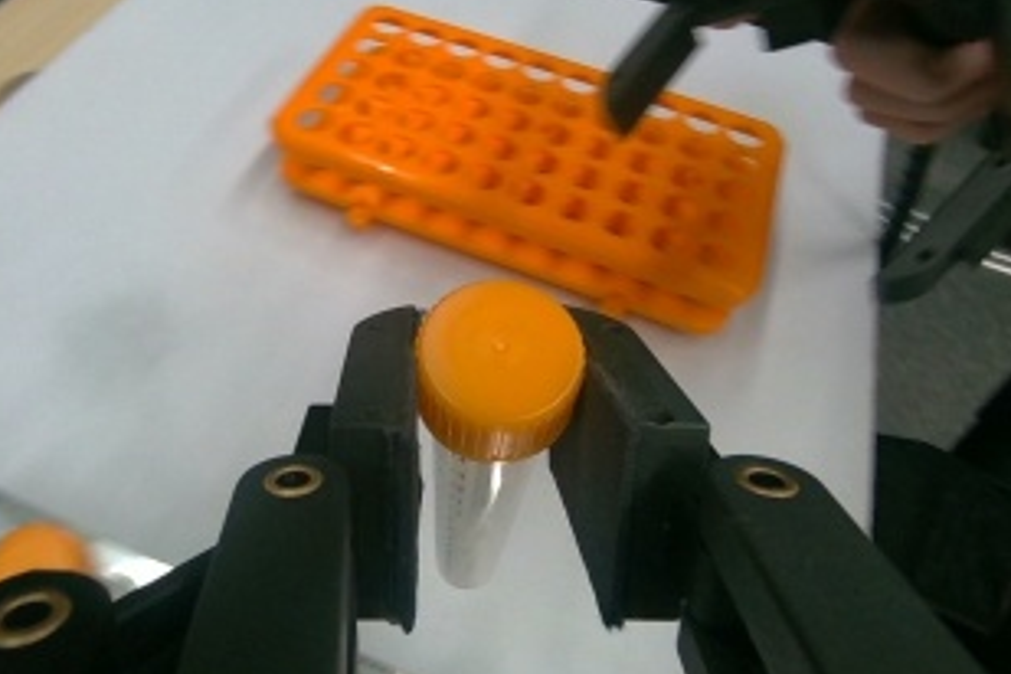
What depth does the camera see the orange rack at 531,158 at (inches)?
13.8 in
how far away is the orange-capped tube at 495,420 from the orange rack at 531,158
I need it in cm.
28.3 cm
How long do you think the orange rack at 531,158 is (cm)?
24.5 cm
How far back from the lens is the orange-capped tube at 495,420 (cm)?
8.8 cm
